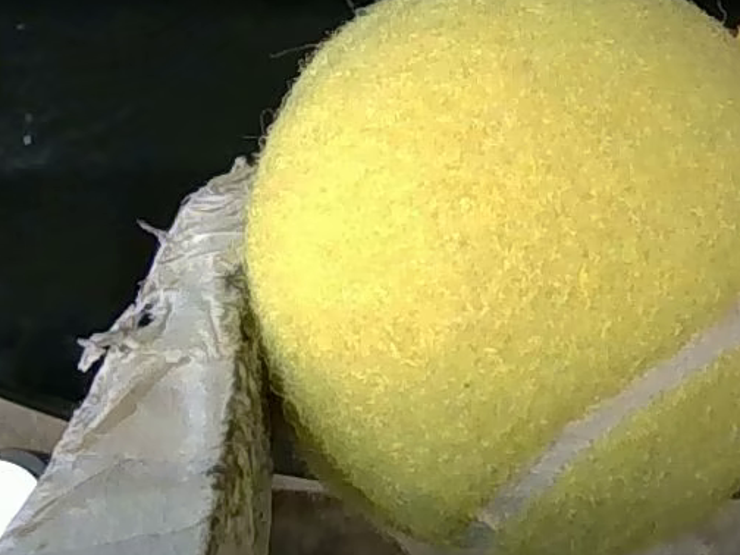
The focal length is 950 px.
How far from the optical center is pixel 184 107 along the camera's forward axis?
0.834 feet

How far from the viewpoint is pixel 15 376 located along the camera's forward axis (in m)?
0.25

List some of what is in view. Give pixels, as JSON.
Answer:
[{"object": "tennis ball", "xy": [530, 257]}]

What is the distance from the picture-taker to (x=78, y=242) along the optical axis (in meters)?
0.25

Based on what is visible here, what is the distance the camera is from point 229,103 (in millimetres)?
252

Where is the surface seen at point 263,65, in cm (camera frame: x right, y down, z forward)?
(-2.8, -5.7, 25.3)

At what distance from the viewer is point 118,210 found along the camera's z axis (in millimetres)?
251

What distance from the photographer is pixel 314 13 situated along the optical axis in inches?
10.00

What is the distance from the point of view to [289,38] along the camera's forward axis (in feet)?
0.83

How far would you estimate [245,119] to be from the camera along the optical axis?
0.25 m
